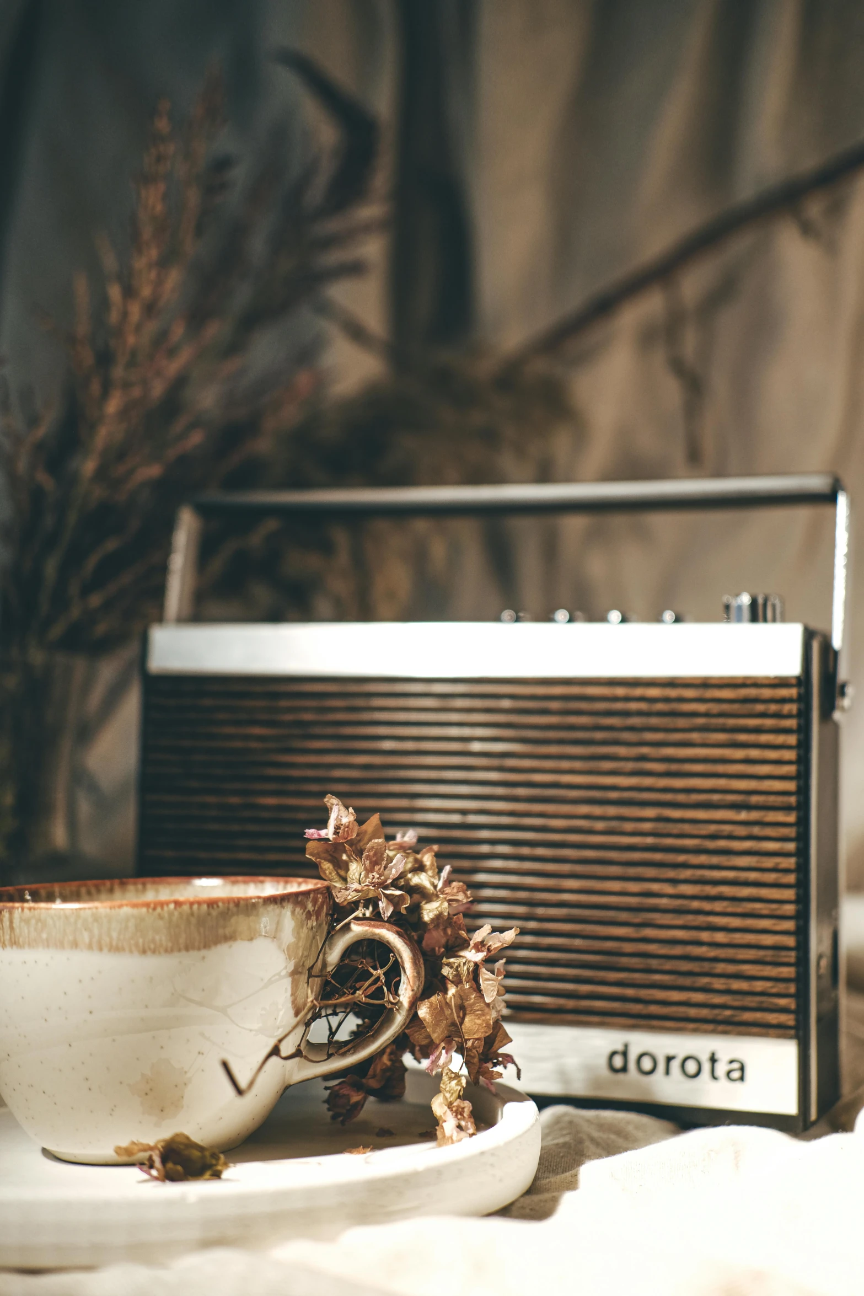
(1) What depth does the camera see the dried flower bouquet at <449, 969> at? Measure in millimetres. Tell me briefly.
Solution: Estimated at 576 mm.
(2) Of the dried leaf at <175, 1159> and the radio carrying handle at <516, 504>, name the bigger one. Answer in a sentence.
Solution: bigger is the radio carrying handle
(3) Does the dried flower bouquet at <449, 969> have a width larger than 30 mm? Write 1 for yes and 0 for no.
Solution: 1
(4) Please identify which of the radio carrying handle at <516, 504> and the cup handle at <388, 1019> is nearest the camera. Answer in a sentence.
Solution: It's the cup handle.
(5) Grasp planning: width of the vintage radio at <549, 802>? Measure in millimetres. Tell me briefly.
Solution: Probably around 272 mm.
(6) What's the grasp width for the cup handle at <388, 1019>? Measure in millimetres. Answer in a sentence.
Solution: I'd estimate 32 mm.
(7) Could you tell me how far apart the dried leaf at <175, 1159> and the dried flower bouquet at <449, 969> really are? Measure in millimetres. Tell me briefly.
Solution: About 100 mm.
